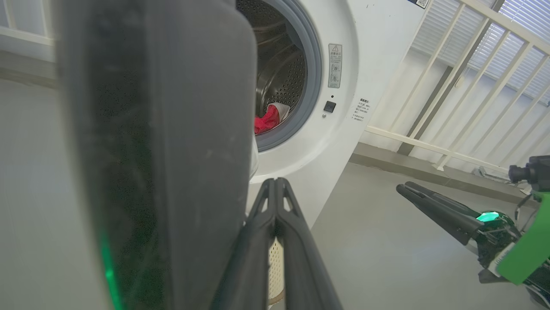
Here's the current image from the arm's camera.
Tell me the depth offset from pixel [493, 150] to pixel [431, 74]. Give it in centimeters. -23.0
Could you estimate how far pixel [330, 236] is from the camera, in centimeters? 83.0
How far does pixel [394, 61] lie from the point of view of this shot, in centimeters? 38.6
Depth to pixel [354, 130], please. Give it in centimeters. 46.5
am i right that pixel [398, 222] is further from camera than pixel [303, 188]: yes
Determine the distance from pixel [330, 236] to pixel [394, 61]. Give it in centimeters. 65.1
